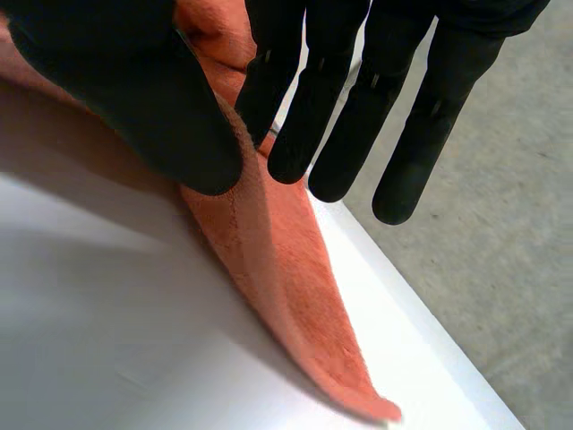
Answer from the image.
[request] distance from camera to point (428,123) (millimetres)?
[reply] It's roughly 128 mm from the lens.
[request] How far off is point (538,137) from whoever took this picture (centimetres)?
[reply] Looks like 49.5 cm.
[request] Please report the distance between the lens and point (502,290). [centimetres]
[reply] Close to 46.5 cm.
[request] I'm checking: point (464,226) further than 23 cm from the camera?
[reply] yes
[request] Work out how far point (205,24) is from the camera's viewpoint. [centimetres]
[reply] I'd estimate 25.6 cm.
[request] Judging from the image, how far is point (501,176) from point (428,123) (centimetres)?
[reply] It's about 46.3 cm.
